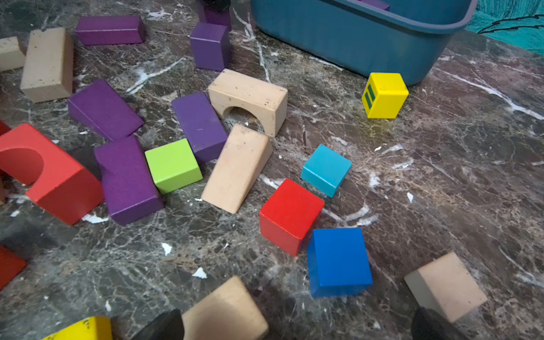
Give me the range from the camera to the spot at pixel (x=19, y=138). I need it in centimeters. about 17.0 centimeters
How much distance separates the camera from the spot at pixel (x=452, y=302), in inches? about 4.7 inches
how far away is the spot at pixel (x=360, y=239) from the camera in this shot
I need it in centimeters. about 13.0 centimeters
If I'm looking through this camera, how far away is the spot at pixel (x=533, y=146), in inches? about 8.4 inches
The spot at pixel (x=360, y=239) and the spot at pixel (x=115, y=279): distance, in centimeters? about 14.7 centimeters
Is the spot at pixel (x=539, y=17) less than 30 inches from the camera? yes
